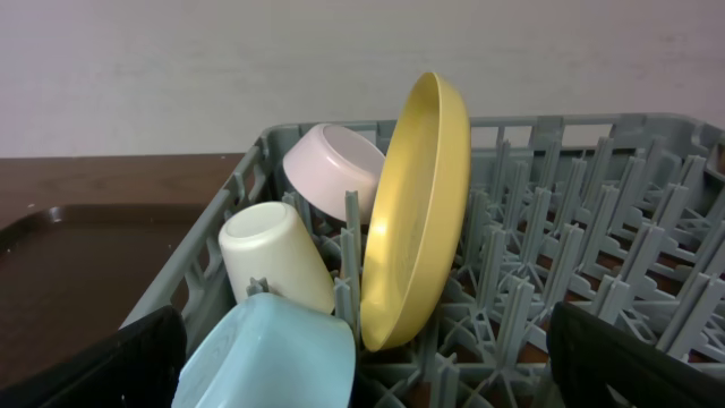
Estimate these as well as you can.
**Question:** The dark brown rectangular serving tray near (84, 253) closer than 20 centimetres to the fingertips? Yes or no?
**Answer:** no

**Question:** I need to line up with the yellow plate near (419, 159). How far sideways? No need to be exact. Say it as you would aloud.
**Answer:** right: five centimetres

**Question:** The yellow plate — how far ahead of the fingertips along the approach axis? No need to be exact. Say it as you would aloud.
**Answer:** twenty-one centimetres

